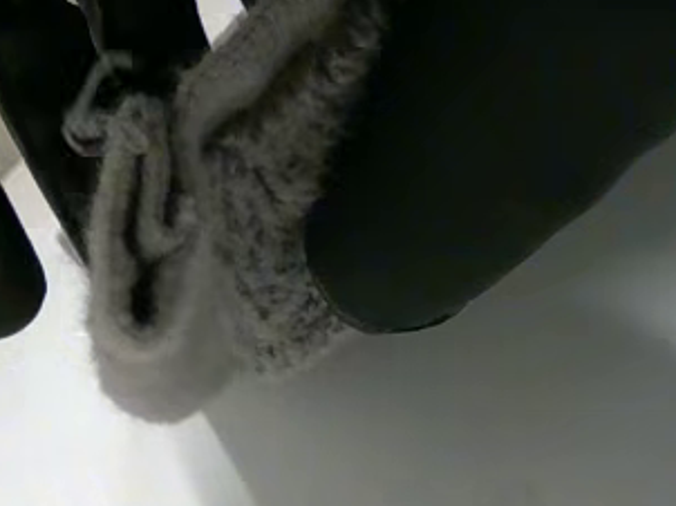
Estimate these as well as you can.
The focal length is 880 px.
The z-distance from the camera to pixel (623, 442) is 17 cm.
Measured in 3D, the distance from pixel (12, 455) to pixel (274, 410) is 15 cm.
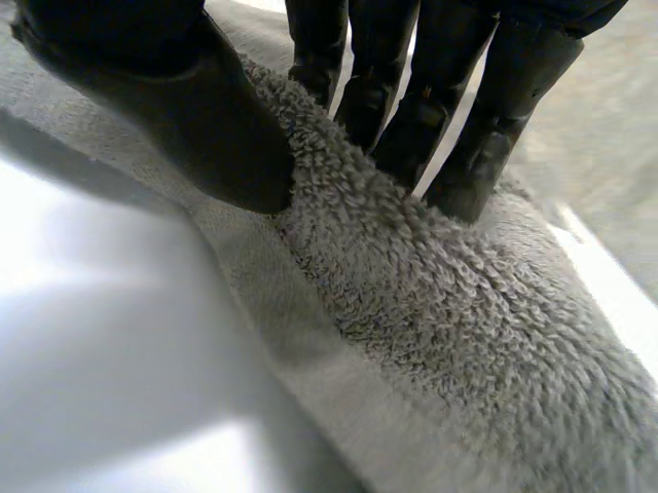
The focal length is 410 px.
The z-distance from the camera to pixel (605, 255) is 60 cm.
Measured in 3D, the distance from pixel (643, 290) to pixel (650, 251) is 6 cm.
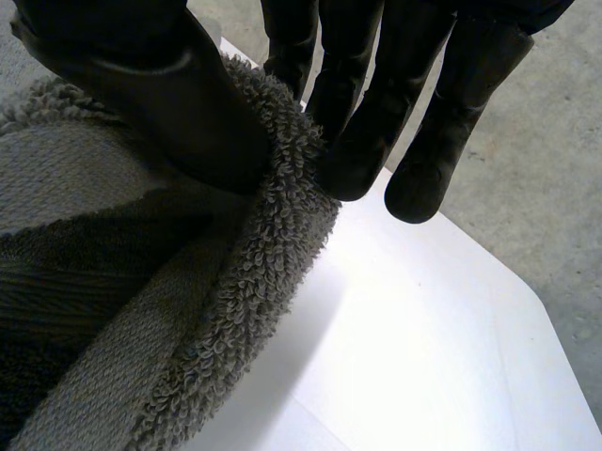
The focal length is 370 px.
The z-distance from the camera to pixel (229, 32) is 71 cm.
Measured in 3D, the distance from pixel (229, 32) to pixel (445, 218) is 53 cm.
